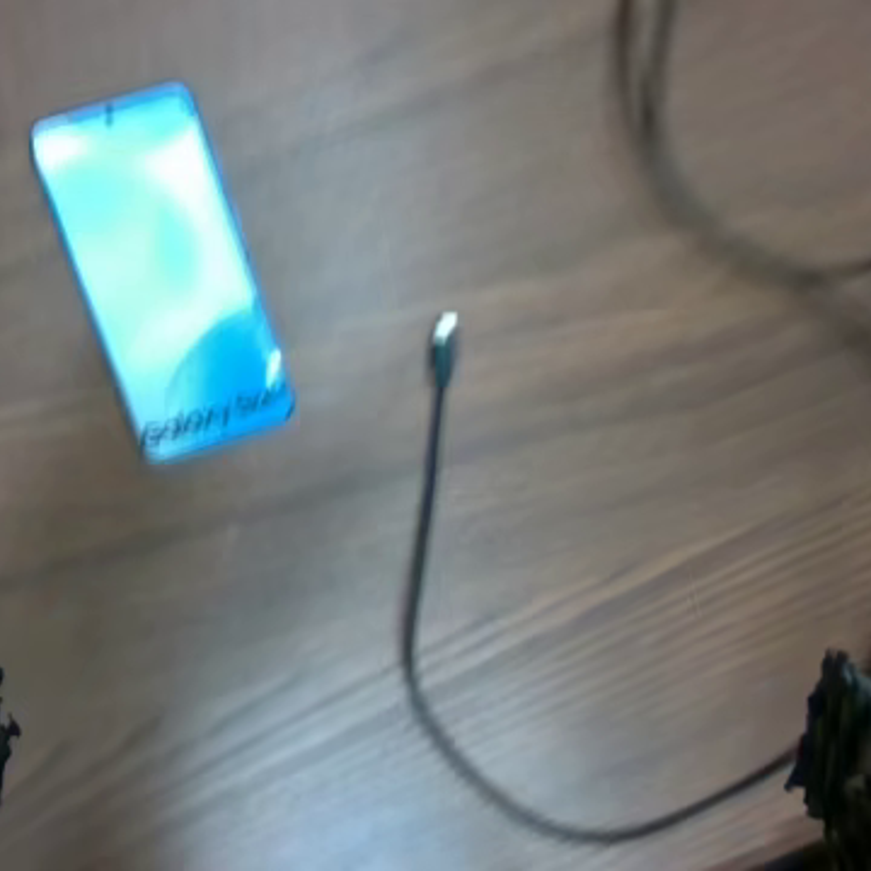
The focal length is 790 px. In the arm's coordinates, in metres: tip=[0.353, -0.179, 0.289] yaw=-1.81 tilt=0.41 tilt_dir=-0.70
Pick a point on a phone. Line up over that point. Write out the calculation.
Phone: pixel (122, 148)
Where the gripper would land: (263, 451)
Offset right in the picture ≈ -0.063 m
Offset up in the picture ≈ 0.136 m
Picture right, in the arm's axes = (cos(yaw), sin(yaw)) = (cos(-1.81), sin(-1.81)) = (-0.237, -0.972)
Picture up, in the arm's axes = (-sin(yaw), cos(yaw)) = (0.972, -0.237)
Move = offset right * picture right + offset up * picture up = -0.063 * (-0.237, -0.972) + 0.136 * (0.972, -0.237) = (0.147, 0.029) m
New position = tip + move = (0.353, -0.179) + (0.147, 0.029) = (0.500, -0.150) m
Distance to move = sqrt(0.147^2 + 0.029^2) = 0.150 m
Lined up before moving (within 0.02 m)? 0.150 >= 0.02, so no
